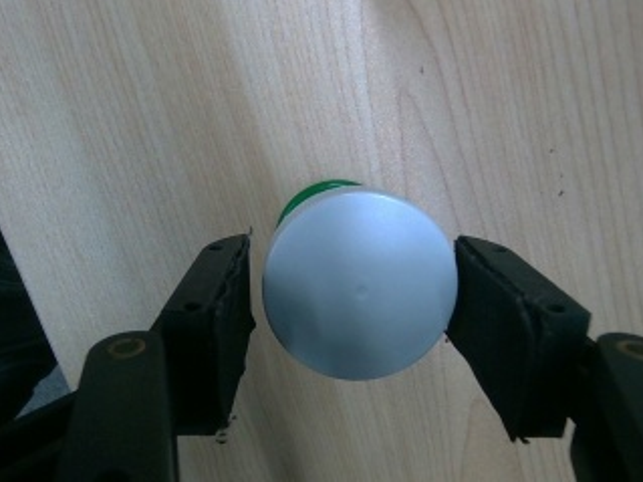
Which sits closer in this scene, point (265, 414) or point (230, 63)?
point (230, 63)

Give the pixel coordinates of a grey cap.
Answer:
(357, 283)

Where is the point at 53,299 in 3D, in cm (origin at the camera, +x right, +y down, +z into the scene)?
(-9.1, 2.0, 14.6)

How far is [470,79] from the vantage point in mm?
139

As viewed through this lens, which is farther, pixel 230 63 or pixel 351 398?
pixel 351 398

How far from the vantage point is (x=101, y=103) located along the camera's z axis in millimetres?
134

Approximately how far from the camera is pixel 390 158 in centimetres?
14.3

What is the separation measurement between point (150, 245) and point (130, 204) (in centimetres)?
1.5

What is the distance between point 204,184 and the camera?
141 millimetres

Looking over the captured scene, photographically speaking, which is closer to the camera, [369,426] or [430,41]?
[430,41]

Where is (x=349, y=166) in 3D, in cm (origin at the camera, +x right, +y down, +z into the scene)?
(0.9, -2.4, 14.2)

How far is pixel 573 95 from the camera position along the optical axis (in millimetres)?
142

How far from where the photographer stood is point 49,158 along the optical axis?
0.448 ft

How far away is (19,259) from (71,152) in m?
0.040

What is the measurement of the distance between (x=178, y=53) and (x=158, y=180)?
1.56 inches

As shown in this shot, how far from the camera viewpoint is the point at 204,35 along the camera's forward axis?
0.132 m

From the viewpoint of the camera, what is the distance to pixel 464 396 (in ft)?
0.524

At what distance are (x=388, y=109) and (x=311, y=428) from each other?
0.115m
